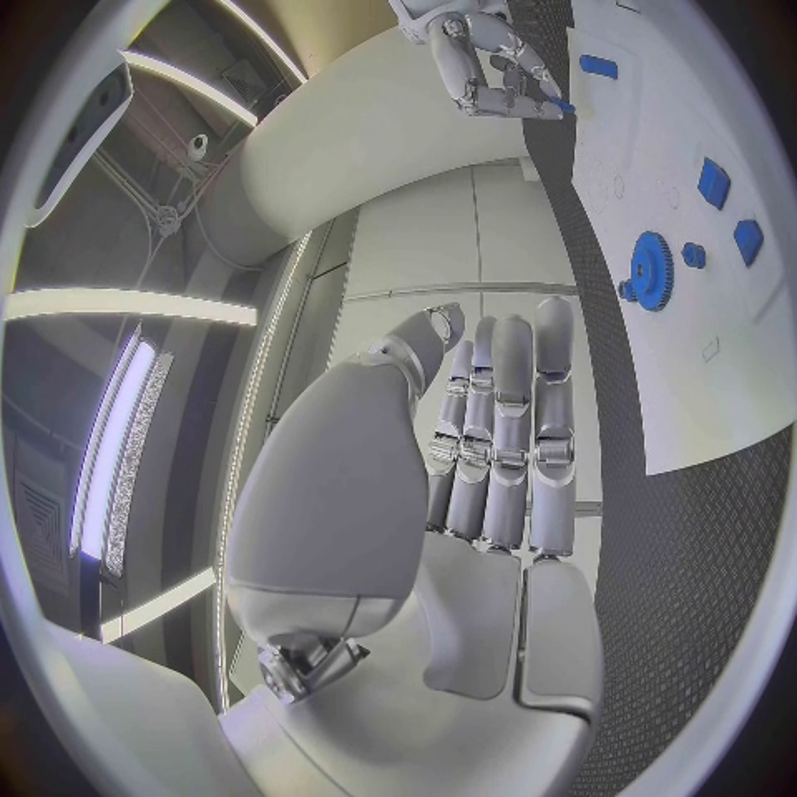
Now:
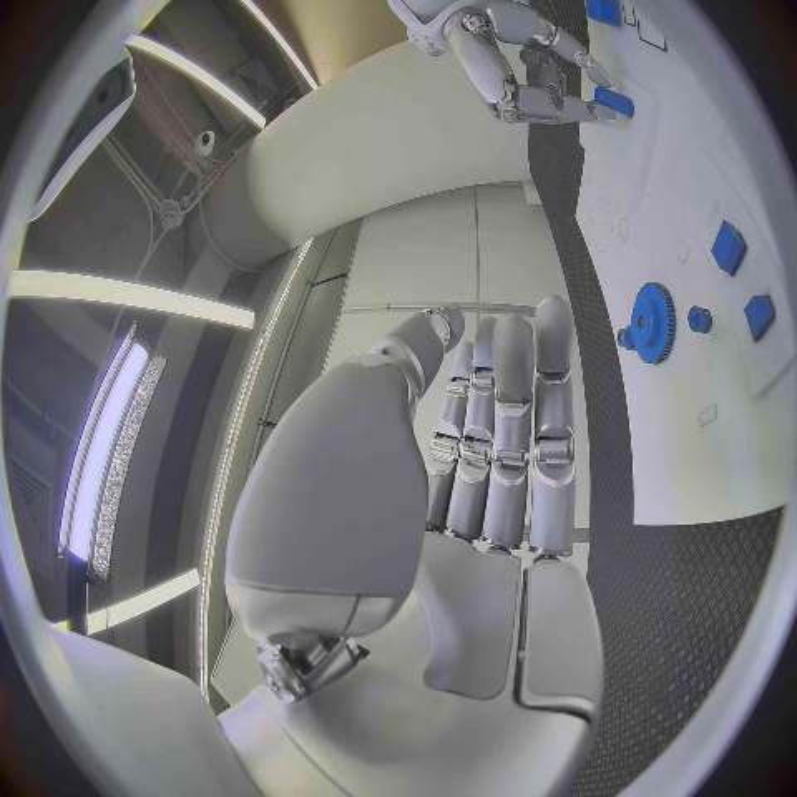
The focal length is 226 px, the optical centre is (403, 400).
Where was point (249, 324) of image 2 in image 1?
[253, 321]
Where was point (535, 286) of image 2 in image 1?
[536, 263]
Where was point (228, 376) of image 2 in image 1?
[234, 374]
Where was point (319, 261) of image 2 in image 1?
[319, 253]
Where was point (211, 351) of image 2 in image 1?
[216, 351]
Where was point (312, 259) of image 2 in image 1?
[312, 252]
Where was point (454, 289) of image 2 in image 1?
[455, 270]
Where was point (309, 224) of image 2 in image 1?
[307, 218]
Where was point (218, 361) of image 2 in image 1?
[223, 361]
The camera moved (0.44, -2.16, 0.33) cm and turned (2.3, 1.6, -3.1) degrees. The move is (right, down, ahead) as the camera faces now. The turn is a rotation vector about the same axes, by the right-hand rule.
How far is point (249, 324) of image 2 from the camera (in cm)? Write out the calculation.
Match in image 1: (253, 321)
Lens distortion: too large to triangulate
Depth by eye ≈ 120.1 cm
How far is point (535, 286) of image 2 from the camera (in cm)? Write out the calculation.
Match in image 1: (536, 263)
Lens distortion: too large to triangulate
Depth by eye ≈ 102.3 cm
